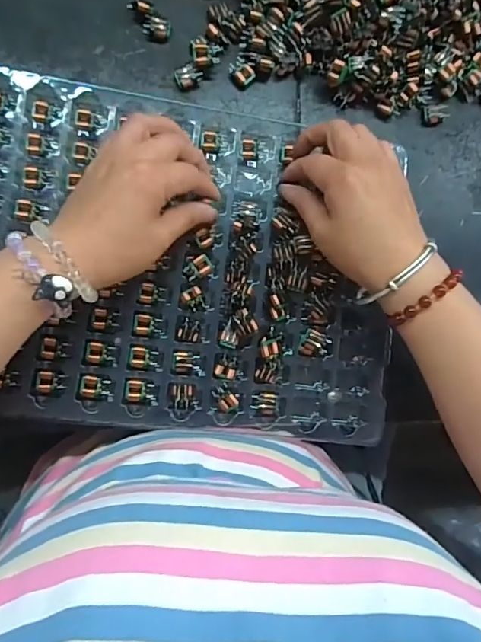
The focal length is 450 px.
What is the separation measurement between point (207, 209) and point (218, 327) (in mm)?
86

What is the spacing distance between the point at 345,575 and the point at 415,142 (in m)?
0.335

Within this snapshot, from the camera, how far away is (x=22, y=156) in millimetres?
319

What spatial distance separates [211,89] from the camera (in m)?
0.348

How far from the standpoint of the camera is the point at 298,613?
16.2 cm

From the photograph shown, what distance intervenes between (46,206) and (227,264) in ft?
0.444

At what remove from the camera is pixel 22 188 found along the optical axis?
12.53 inches

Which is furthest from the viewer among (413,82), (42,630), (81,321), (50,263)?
(413,82)

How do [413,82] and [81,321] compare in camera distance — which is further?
[413,82]

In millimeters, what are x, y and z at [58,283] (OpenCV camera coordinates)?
(-98, -20, 244)

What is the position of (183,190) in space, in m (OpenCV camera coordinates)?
(-0.036, -0.083, 0.286)

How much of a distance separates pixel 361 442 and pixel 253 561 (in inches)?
7.75

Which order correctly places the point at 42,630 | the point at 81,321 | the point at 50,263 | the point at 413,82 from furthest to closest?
the point at 413,82, the point at 81,321, the point at 50,263, the point at 42,630

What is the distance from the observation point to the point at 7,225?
1.042 feet

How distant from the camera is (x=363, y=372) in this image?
355mm

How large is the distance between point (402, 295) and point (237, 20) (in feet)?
0.802

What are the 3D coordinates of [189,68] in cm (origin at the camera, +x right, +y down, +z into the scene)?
(-3.9, -19.1, 33.7)

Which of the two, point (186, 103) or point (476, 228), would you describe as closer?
point (186, 103)

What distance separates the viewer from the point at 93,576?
154mm

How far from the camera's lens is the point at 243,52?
346 mm

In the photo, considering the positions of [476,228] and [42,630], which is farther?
[476,228]

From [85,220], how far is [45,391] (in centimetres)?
13.1

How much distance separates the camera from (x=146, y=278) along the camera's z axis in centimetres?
32.8
